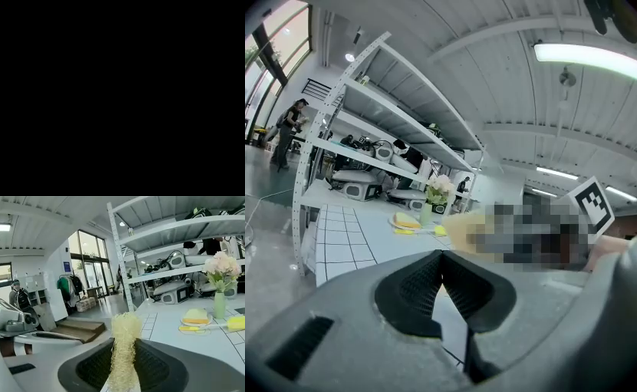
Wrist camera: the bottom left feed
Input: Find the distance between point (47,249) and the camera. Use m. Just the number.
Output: 2.56
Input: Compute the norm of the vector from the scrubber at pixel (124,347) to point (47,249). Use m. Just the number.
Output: 3.93
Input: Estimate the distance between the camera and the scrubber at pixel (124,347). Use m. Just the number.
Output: 0.09
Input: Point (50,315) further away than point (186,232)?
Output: yes
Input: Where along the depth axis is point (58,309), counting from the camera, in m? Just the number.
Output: 2.67
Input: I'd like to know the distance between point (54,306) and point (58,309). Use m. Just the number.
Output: 0.14
